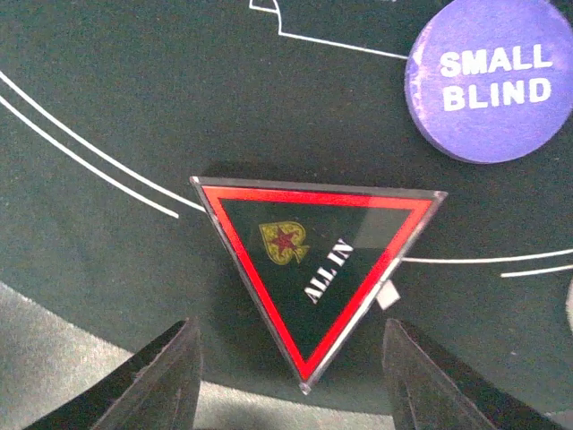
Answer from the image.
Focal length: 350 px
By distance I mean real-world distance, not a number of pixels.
Operator: Kindly provide the distance between point (510, 177) and point (309, 13).
Robot: 75mm
Operator: How far away from the viewer does point (135, 266) sit?
Robot: 106mm
Operator: distance from camera to point (510, 177)?
Robot: 101mm
Operator: What distance separates point (500, 235) from the camera?
Robot: 103mm
Operator: Say the depth of point (482, 185).
Robot: 102mm
Operator: Give the 3D distance separating point (500, 235) and point (482, 185).
Robot: 16mm
